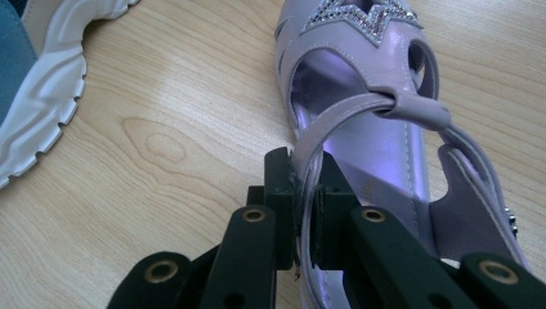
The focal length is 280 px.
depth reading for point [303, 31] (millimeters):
94
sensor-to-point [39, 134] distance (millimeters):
146
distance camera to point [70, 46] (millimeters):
161
